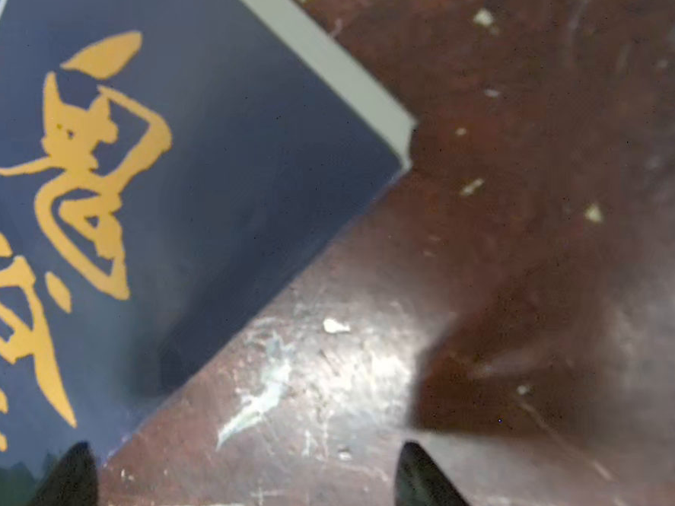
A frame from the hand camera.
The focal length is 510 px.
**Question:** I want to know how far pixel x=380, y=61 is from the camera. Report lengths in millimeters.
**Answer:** 85 mm

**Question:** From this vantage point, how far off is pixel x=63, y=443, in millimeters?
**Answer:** 121 mm

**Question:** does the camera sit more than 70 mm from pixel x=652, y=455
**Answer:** Yes

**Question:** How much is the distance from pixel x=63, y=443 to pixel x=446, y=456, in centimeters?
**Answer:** 8.7 cm

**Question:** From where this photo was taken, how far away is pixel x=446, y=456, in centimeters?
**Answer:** 11.4 cm

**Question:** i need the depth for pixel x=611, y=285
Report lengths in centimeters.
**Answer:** 9.3 cm

